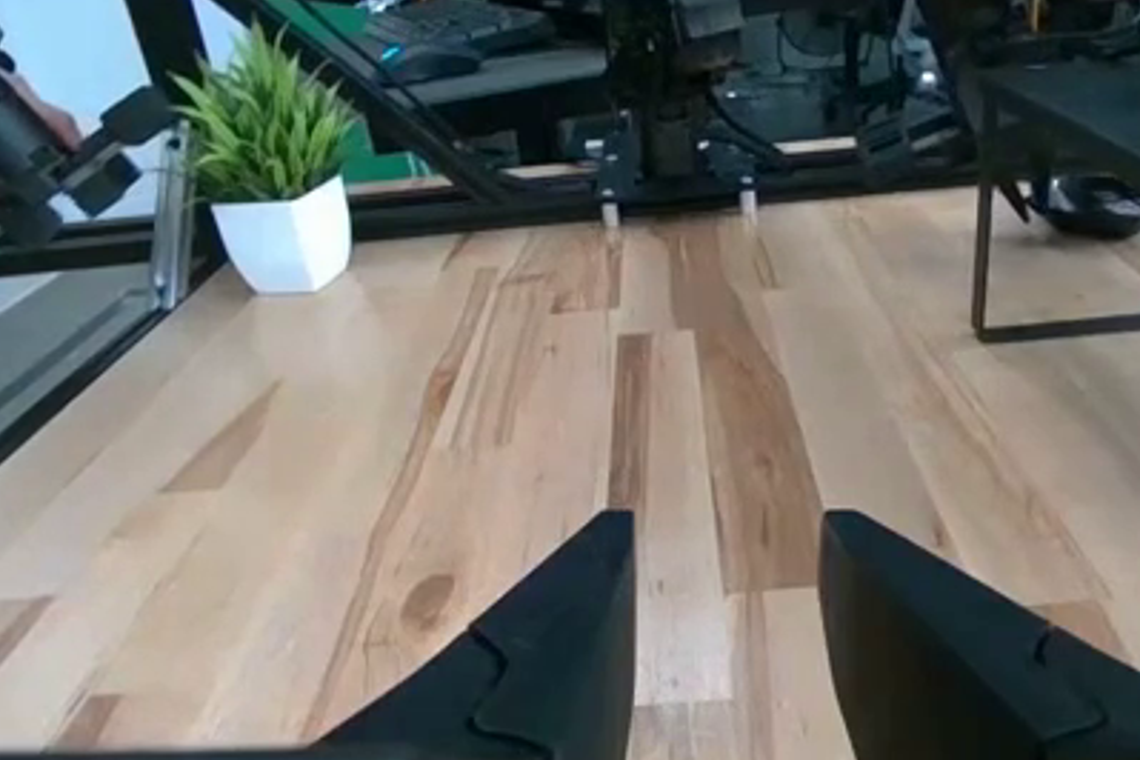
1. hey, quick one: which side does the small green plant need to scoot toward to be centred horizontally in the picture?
right
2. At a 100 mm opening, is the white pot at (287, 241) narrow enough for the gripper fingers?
Yes
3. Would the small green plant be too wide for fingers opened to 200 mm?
No
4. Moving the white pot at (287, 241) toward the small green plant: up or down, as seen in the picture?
up
